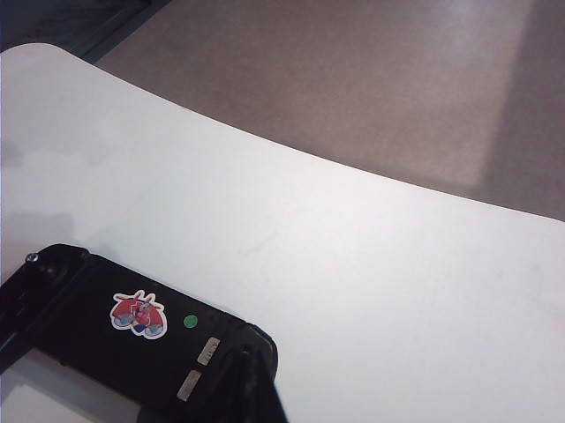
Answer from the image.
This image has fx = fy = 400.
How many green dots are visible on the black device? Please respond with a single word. One
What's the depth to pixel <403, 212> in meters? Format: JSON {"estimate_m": 0.393}
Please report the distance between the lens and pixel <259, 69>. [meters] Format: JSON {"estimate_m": 1.734}
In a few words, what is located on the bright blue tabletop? The tabletop is white; a black device is over it.
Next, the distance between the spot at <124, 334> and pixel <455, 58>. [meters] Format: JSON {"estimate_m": 1.902}
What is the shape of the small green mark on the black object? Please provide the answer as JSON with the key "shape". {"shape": "round"}
